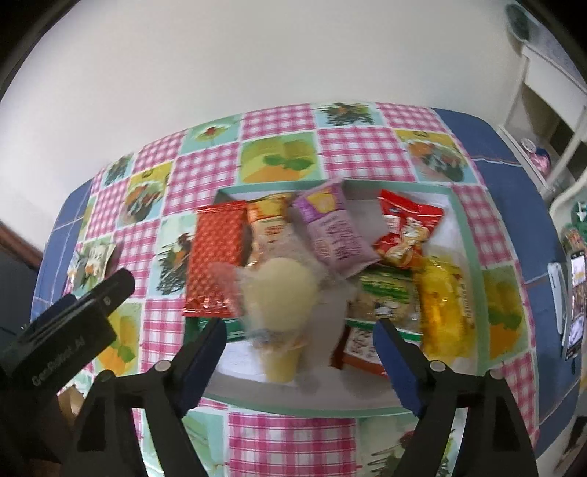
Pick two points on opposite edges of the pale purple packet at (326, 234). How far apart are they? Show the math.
Real size: about 4.3 cm
Edge pixels: (311, 242), (352, 222)
Size in the image = sqrt((352 - 311)^2 + (242 - 222)^2) = 46 px
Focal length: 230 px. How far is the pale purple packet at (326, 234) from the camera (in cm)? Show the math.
Depth = focal length * real size / size in the image = 230 * 4.3 / 46 = 21.5 cm
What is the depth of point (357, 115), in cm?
32.4
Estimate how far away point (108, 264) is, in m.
0.282
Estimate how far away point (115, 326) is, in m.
0.235
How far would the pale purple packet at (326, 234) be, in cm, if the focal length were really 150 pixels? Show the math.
Depth = focal length * real size / size in the image = 150 * 4.3 / 46 = 14.0 cm
